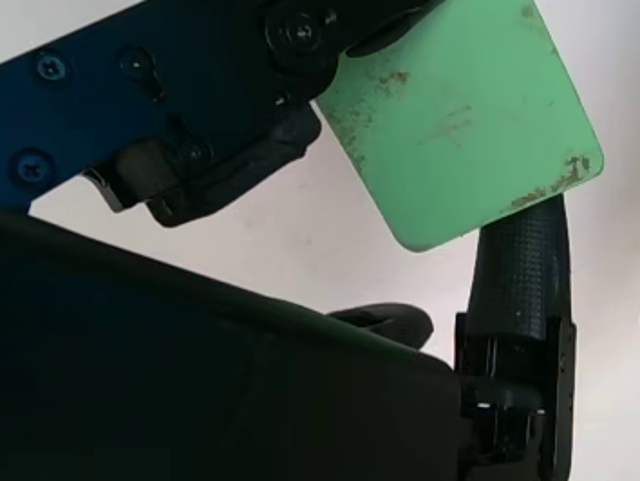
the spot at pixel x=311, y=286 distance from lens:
41.4 centimeters
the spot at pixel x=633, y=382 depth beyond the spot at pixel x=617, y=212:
10.4 centimeters
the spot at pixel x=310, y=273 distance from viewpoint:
40.8 centimeters
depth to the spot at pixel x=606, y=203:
40.5 centimeters
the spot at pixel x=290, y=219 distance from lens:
38.3 centimeters
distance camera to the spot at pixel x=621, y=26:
33.6 centimeters
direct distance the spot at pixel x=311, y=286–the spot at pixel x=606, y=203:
18.0 centimeters
